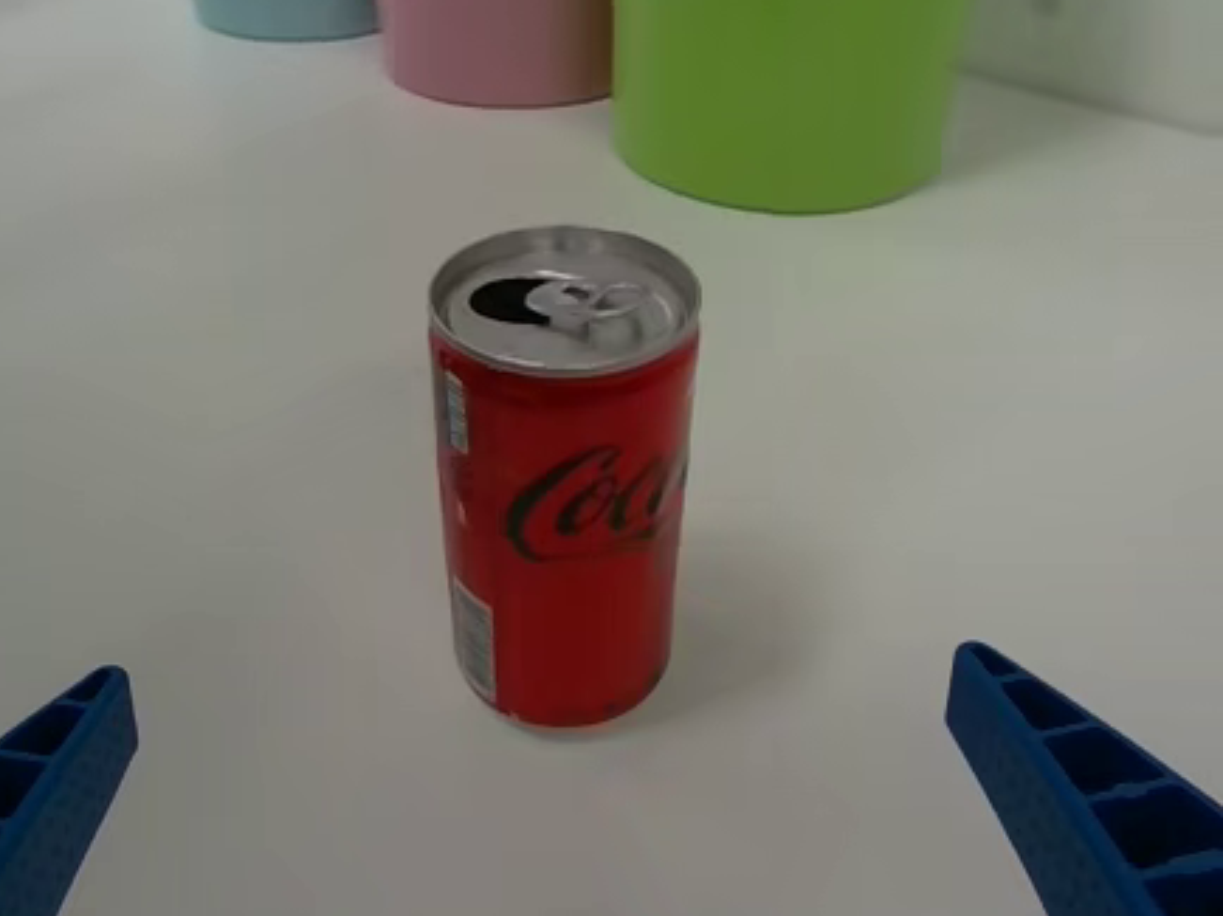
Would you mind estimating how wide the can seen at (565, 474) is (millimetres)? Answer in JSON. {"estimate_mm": 50}
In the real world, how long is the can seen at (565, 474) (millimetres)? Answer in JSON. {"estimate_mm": 111}
